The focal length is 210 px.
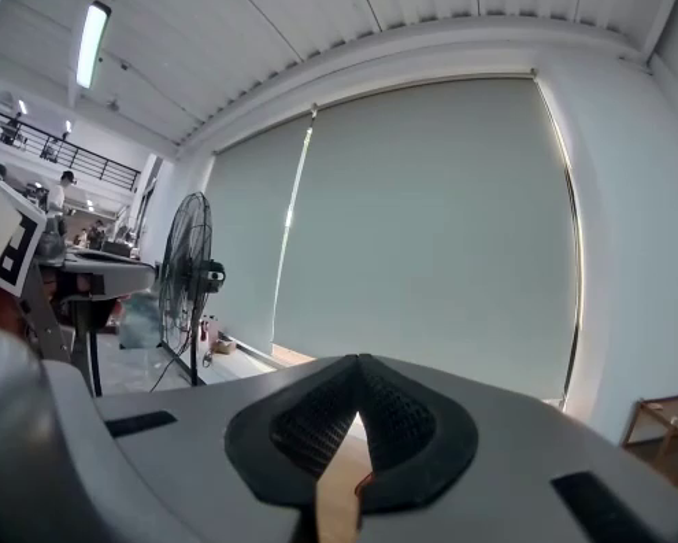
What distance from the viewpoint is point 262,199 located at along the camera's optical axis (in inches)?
66.16

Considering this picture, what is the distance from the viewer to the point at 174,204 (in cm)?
246.3

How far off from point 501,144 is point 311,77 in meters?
1.533

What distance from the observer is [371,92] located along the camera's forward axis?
1.248m

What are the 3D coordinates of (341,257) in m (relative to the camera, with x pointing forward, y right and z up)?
(1.234, 0.016, 0.085)

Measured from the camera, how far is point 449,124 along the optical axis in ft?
3.182

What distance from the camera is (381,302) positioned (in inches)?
42.74

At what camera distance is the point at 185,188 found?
233.5cm

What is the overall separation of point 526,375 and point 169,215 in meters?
3.969

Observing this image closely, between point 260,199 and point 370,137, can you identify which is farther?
point 260,199

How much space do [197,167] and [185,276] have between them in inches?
89.07

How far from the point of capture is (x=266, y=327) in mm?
1489

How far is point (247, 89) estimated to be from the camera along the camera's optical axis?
5.462 ft

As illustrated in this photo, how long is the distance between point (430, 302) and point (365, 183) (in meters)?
0.799

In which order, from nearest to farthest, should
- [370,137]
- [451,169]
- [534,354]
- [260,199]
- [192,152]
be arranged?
[534,354] < [451,169] < [370,137] < [260,199] < [192,152]

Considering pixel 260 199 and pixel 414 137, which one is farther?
pixel 260 199

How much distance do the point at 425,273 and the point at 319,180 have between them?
95.8cm

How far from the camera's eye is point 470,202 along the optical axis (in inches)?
35.40

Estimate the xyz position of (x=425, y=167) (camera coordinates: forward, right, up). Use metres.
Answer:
(1.029, 0.483, 0.583)

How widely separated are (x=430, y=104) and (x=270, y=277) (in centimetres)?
164.0

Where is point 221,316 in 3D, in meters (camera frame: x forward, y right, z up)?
(1.807, -1.087, -0.419)

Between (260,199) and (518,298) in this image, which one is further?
(260,199)

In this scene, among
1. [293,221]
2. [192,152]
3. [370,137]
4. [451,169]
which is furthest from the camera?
[192,152]
